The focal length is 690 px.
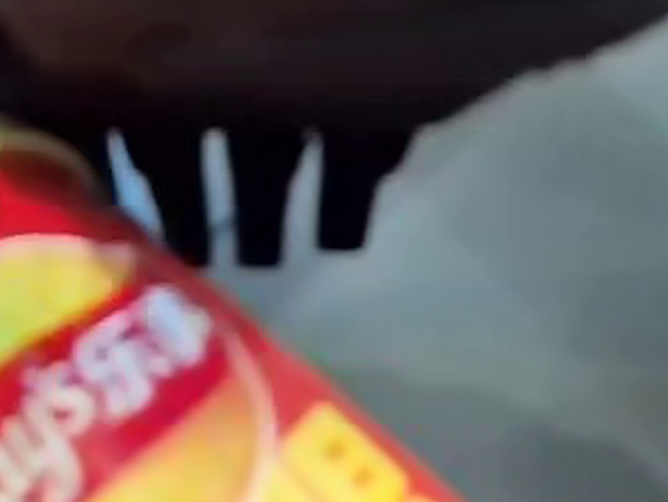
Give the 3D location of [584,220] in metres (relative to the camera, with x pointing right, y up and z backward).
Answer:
(0.088, 0.011, -0.259)

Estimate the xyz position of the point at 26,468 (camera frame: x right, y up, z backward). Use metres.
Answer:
(-0.037, -0.026, -0.079)

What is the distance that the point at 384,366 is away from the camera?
25.7cm

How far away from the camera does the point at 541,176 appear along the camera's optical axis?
0.862ft

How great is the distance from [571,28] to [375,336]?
0.201 metres

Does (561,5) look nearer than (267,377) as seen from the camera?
Yes

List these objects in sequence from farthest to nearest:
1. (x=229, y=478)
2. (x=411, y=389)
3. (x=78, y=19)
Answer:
1. (x=411, y=389)
2. (x=229, y=478)
3. (x=78, y=19)

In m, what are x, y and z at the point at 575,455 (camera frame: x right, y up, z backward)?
(0.082, -0.071, -0.247)

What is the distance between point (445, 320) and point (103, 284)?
18.8 cm

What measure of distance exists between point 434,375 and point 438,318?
0.82 inches

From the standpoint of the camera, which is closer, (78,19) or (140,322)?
(78,19)

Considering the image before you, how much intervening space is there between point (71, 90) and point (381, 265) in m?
0.201

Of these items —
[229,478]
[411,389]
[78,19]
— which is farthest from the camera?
[411,389]

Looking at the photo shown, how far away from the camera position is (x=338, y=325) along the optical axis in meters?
0.261

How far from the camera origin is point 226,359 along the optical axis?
85 mm

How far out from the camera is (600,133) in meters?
0.263

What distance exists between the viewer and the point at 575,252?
258 millimetres

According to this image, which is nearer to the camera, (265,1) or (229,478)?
(265,1)

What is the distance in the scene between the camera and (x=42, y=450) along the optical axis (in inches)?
3.11

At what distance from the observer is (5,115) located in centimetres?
8.6

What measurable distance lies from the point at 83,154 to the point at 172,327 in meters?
0.032

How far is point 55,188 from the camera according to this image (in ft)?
0.291

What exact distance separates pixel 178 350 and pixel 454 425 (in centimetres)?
18.5
